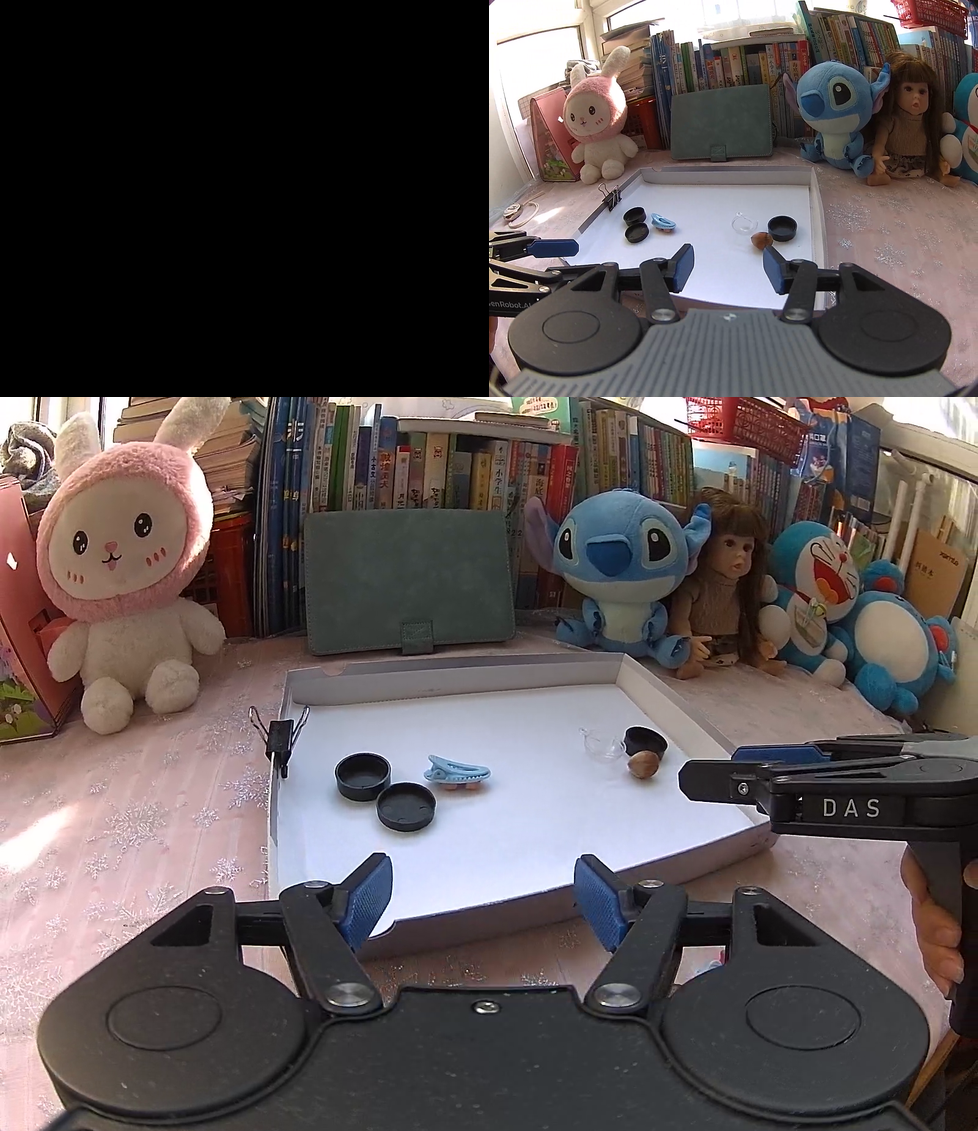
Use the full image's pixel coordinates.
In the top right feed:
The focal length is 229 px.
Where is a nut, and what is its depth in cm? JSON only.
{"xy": [762, 240], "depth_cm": 23.5}
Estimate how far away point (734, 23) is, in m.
0.562
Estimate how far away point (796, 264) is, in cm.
9.2
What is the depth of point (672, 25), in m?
0.438
